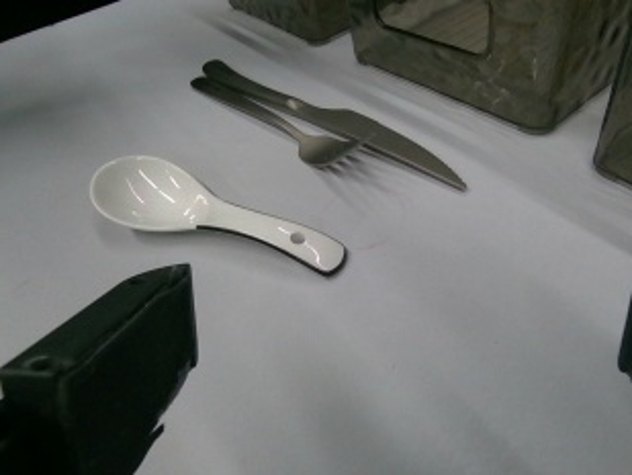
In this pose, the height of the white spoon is 0.021m.
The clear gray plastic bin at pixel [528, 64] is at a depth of 0.199m.
